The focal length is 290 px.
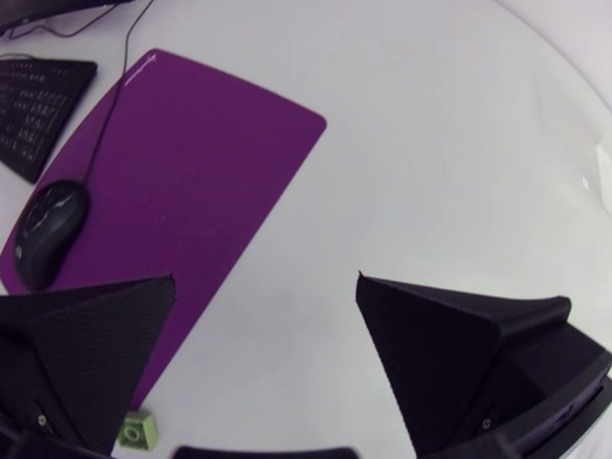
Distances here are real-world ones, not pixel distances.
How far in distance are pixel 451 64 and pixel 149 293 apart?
404 millimetres

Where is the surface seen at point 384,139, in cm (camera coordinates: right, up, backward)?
(7.7, 8.4, -26.1)

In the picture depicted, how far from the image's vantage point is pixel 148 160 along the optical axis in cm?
23.8

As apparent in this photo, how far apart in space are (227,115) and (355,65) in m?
0.154

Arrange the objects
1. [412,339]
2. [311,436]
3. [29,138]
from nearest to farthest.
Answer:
[412,339], [311,436], [29,138]

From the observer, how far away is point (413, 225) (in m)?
0.243

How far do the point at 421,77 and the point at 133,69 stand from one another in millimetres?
349

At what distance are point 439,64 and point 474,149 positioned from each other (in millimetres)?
125

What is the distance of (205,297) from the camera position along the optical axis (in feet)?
0.704

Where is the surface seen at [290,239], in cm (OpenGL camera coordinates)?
(-1.3, -0.8, -23.2)

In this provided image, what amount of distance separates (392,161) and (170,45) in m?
0.298

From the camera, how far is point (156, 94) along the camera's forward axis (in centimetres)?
25.7

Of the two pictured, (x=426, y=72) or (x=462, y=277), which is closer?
(x=462, y=277)

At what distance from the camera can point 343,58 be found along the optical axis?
0.284 m

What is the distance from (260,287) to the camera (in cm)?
22.1

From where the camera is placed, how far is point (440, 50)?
1.002ft

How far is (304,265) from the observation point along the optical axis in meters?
0.228

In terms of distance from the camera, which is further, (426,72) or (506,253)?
(426,72)

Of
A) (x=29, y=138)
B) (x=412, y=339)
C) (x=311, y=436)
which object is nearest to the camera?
(x=412, y=339)

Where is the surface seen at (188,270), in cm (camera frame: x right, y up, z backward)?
(-9.4, -3.5, -21.8)

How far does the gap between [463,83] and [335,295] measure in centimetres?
30.0

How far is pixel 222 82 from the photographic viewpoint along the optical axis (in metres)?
0.265
